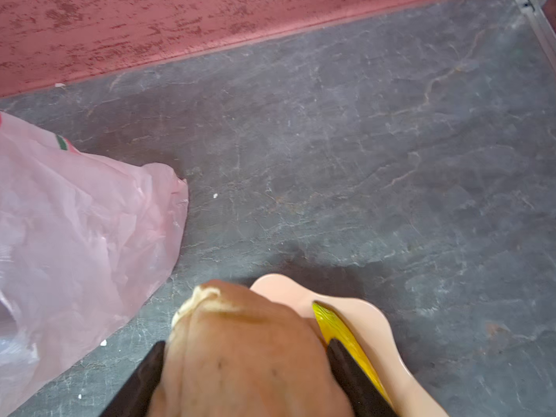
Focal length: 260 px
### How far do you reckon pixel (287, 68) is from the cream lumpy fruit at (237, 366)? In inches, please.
17.9 inches.

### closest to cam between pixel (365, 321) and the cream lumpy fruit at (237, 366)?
The cream lumpy fruit at (237, 366).

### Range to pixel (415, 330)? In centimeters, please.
30.1 centimeters.

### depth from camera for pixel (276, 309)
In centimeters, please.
9.1 centimeters.

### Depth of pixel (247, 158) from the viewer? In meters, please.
0.397 meters.

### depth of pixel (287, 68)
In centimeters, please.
44.6 centimeters.

